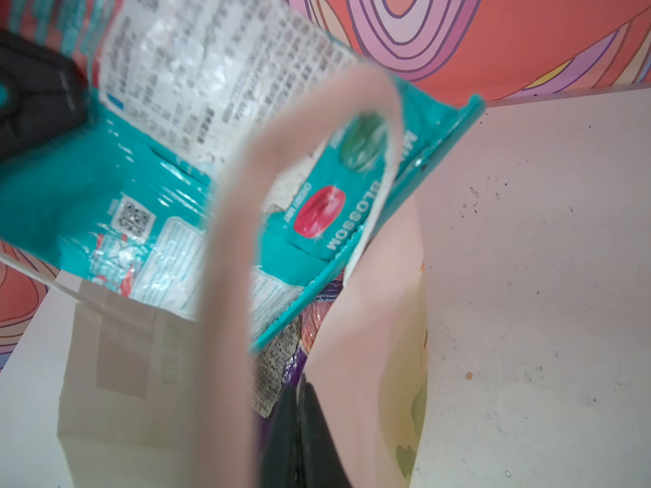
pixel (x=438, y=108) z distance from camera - 0.10 m
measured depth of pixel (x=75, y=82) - 0.07 m
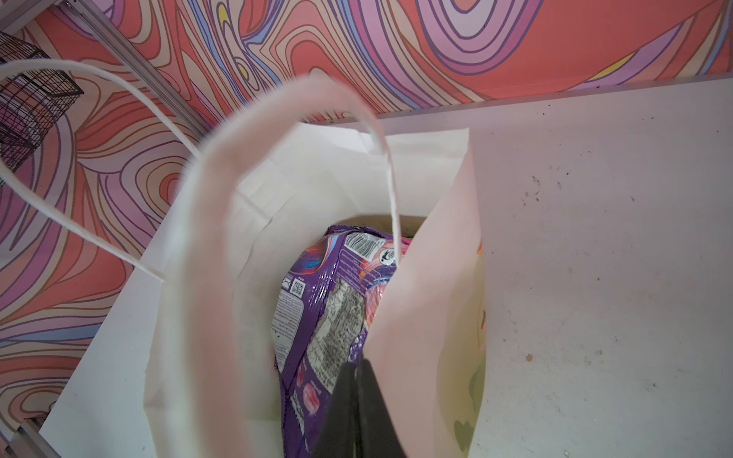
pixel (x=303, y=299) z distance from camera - 0.21 m
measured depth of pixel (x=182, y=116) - 0.74 m
